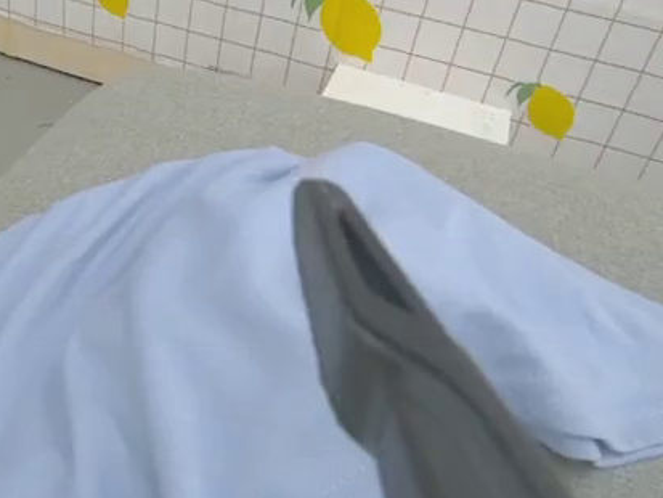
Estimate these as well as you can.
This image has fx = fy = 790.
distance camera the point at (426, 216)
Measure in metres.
That's 0.336 metres.
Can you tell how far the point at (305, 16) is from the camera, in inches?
Looks like 40.2 inches.
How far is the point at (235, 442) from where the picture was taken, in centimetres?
26.5 centimetres, roughly.
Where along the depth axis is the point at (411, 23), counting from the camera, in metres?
About 0.998 metres.
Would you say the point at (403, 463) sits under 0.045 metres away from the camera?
No
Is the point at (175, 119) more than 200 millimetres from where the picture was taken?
Yes
